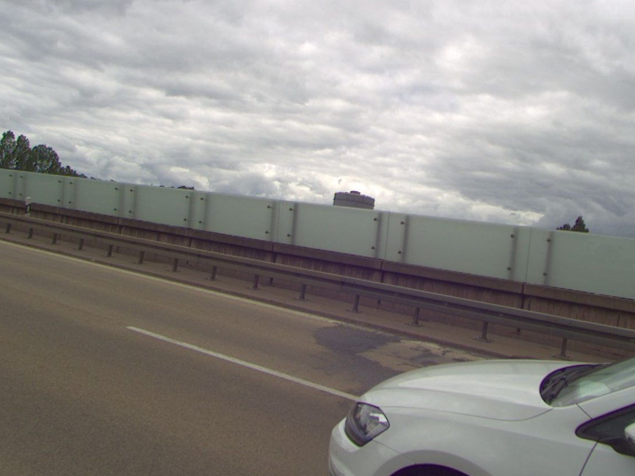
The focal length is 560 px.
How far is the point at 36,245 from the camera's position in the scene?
54.5 ft

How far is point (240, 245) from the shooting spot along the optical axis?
1419 cm

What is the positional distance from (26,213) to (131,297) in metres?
9.51

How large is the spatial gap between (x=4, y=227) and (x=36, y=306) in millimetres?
14754

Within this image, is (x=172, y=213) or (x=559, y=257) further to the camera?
(x=172, y=213)

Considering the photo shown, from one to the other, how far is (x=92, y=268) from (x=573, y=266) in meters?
10.4

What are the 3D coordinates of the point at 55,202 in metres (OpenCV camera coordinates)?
(-8.60, -1.14, 19.23)

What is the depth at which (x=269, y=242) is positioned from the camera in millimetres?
13793

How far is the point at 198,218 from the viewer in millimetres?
15278

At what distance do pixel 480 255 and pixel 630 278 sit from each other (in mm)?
2660

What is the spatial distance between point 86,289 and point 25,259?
13.7 feet

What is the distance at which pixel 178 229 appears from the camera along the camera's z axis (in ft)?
51.1

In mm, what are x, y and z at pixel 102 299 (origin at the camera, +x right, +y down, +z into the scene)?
(-3453, 951, 9355)

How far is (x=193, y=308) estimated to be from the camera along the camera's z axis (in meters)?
9.63

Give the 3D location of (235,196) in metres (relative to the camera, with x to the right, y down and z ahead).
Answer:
(-2.08, -1.02, 14.51)

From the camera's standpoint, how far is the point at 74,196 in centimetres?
1854

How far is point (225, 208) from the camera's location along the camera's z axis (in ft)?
48.2

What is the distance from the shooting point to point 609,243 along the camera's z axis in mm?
9345

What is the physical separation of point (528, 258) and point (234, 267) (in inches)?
247

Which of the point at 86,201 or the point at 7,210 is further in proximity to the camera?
the point at 7,210

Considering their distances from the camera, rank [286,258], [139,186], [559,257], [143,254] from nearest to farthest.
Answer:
1. [559,257]
2. [286,258]
3. [143,254]
4. [139,186]

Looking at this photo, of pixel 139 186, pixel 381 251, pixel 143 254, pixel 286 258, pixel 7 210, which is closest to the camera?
pixel 381 251

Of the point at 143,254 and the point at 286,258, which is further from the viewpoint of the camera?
the point at 143,254
